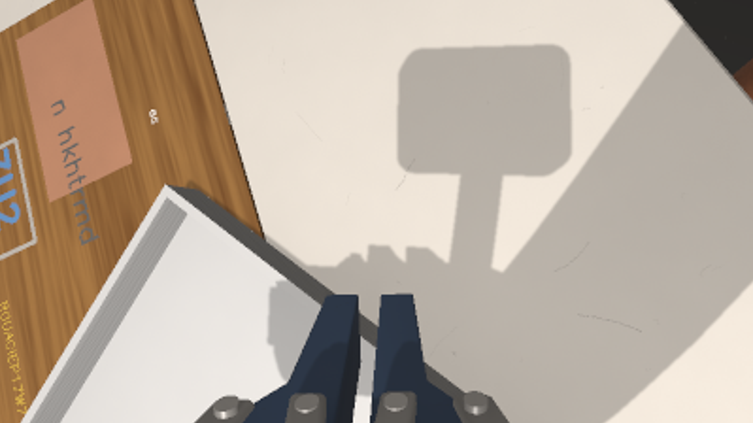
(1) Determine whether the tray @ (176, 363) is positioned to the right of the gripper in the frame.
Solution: no
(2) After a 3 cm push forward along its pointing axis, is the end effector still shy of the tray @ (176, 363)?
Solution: yes
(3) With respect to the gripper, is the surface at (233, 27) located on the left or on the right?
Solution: left
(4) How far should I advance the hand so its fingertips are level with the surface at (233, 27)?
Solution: 12.4 cm
